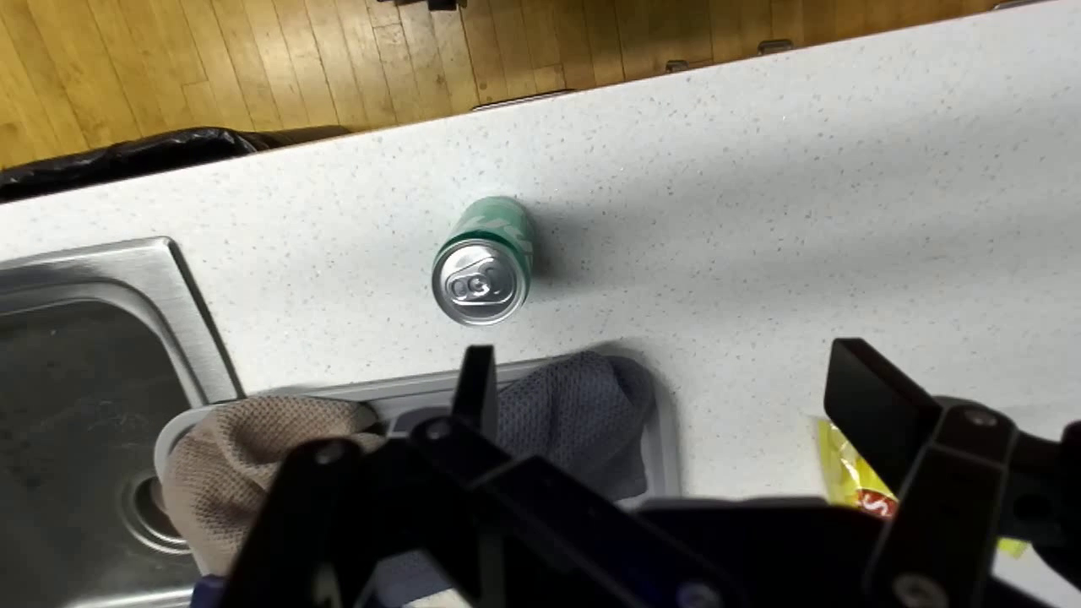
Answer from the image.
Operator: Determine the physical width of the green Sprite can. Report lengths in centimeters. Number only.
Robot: 5.5
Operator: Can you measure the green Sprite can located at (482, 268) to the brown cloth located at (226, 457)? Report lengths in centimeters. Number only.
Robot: 23.9
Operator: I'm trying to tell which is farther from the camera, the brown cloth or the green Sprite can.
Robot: brown cloth
